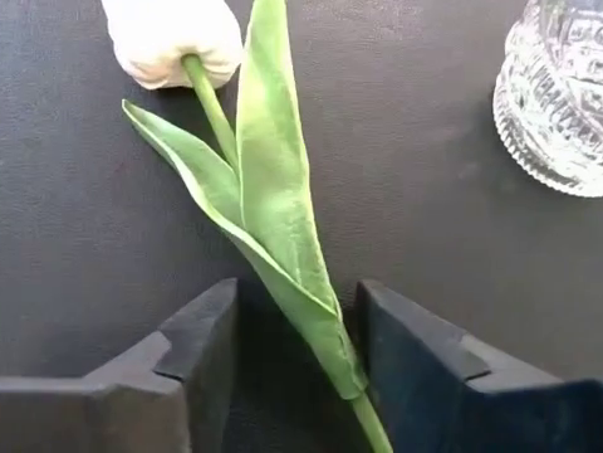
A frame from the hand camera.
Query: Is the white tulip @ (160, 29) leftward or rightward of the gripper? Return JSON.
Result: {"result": "left"}
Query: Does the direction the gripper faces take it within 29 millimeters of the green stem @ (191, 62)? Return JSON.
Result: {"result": false}
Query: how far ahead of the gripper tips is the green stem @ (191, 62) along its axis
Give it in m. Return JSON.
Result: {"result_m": 0.01}
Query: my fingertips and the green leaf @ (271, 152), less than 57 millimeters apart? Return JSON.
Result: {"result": true}
